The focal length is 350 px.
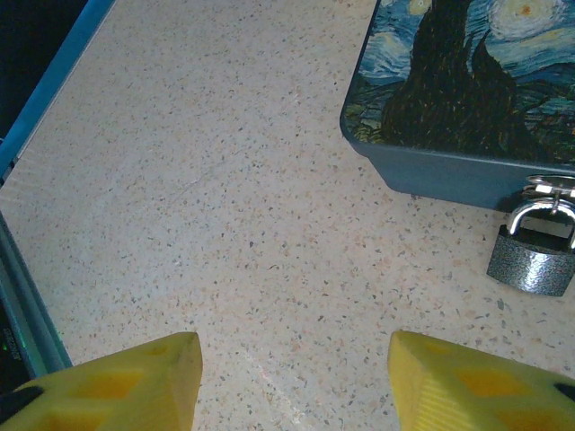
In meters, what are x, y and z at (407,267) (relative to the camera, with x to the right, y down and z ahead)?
(0.067, 0.027, 0.198)

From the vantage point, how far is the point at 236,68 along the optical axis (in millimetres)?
306

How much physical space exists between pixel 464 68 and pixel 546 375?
0.114 meters

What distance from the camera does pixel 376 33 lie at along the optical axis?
6.17 inches

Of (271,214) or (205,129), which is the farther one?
(205,129)

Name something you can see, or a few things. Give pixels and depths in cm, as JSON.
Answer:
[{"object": "dark blue painted box", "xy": [449, 99], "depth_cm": 13.5}, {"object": "padlock", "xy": [533, 253], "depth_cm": 14.9}, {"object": "blue rail", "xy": [37, 108], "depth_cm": 50.7}]

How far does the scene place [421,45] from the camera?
0.146 m

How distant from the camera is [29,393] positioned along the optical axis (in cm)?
6.2

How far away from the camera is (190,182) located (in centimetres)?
29.8

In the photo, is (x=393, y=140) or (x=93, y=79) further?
(x=93, y=79)

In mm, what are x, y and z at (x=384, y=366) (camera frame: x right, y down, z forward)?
(52, 81, 191)

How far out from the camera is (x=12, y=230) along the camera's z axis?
425 millimetres

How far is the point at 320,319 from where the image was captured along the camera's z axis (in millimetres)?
215

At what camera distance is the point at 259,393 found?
0.727ft

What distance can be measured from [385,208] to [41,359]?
1.149 feet

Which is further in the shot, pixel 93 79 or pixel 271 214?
pixel 93 79

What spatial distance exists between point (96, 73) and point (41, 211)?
0.177 m

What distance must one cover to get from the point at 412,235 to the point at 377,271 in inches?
1.13
